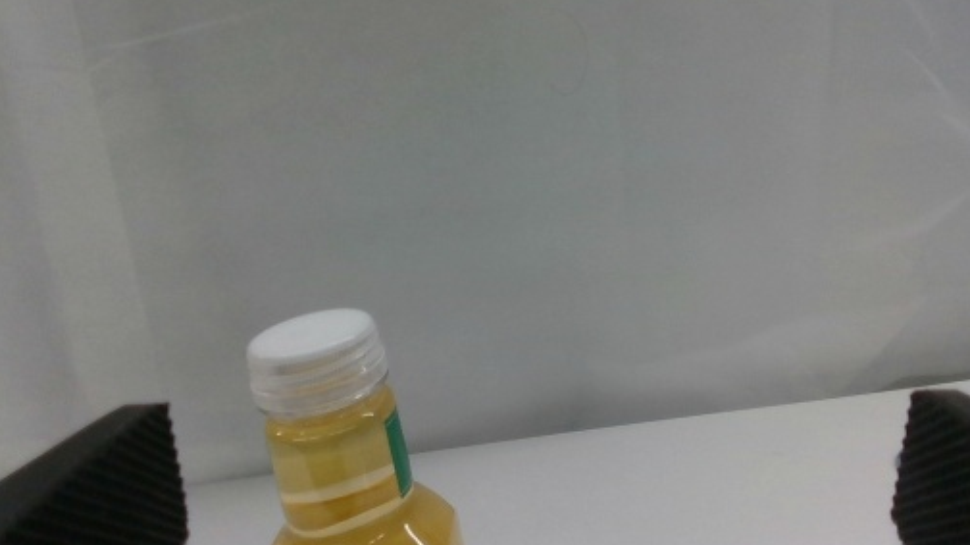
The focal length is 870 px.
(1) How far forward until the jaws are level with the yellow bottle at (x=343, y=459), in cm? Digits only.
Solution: 10.5
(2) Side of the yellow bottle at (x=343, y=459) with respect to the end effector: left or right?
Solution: left
